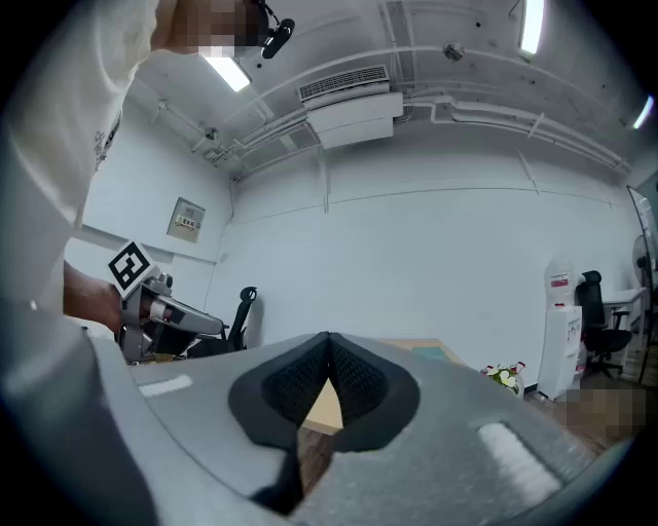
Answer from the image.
In this picture, how far from the camera is the spot at [378, 271], in m? Use a full sentence.
In camera coordinates, the spot at [378, 271] has a depth of 1.32 m.
When you look at this picture and think about how far things are from the camera, which would you say is nearer, the spot at [363, 148] or the spot at [352, 325]? Use a full sentence.
The nearer to the camera, of the spot at [363, 148] and the spot at [352, 325], is the spot at [352, 325].
How far away from the viewer does the spot at [299, 251] sit, in m? Use a full sentence.
From the lens, the spot at [299, 251] is about 1.67 m away.
Is the spot at [441, 196] located more distant from the camera compared to the spot at [309, 130]? Answer yes or no.
No
I need to know if the spot at [400, 203] is closer than 0.99 m to the camera. Answer yes or no.
No
Not the pixel distance, the real one: how far is the spot at [378, 271] from the spot at [400, 203], in m? Use a full sentence.
In the real scene, the spot at [378, 271] and the spot at [400, 203] are separated by 0.69 m, point to point.
